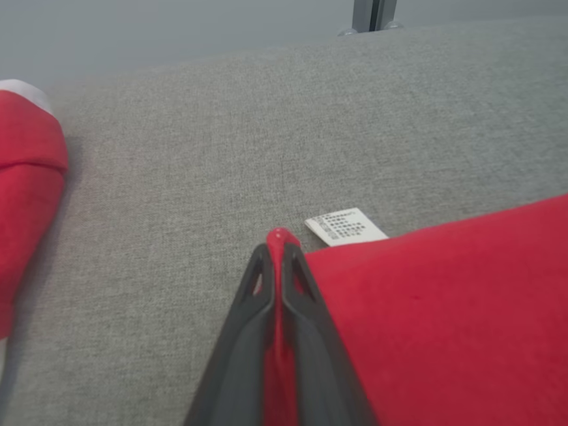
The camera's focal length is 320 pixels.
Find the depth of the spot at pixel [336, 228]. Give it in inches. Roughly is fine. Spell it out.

Five inches.

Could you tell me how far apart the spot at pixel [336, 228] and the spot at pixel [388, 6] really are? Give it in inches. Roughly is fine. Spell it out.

Twenty-one inches.

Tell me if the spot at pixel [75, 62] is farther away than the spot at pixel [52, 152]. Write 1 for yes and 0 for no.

1

